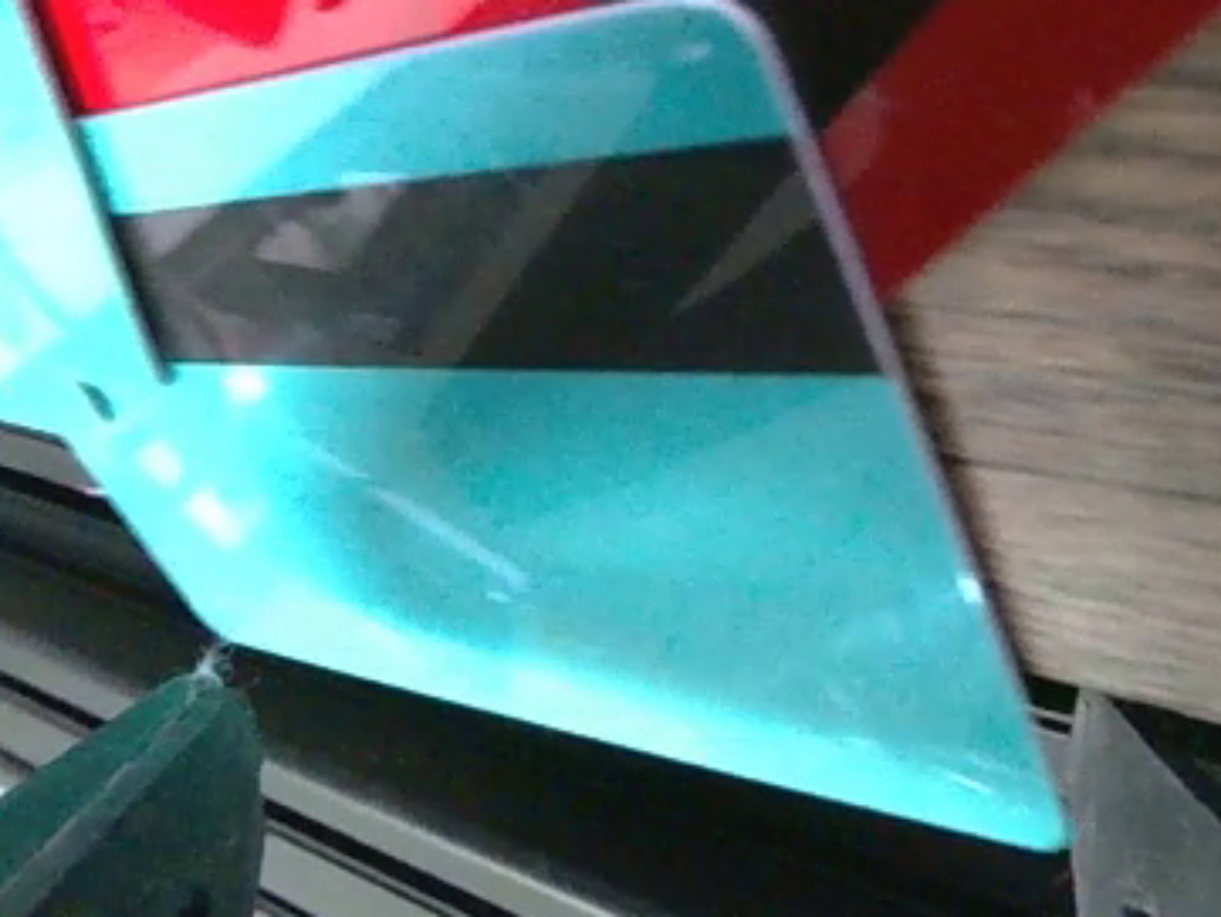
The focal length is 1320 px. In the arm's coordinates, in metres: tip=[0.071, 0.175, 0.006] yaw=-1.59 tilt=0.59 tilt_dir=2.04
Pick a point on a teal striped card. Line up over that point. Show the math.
Teal striped card: at (556, 448)
Spot straight below the gripper: (668, 754)
Offset right in the image ≈ -0.007 m
Offset up in the image ≈ 0.031 m
Image right, in the arm's axes = (cos(yaw), sin(yaw)) = (cos(-1.59), sin(-1.59)) = (-0.019, -1.000)
Image up, in the arm's axes = (-sin(yaw), cos(yaw)) = (1.000, -0.019)
Move = offset right × image right + offset up × image up = -0.007 × (-0.019, -1.000) + 0.031 × (1.000, -0.019) = (0.031, 0.006) m
New position = tip + move = (0.071, 0.175) + (0.031, 0.006) = (0.102, 0.181) m
Length of the move = √(0.031² + 0.006²) = 0.032 m
Lined up before moving (within 0.02 m)? 0.032 ≥ 0.02, so no
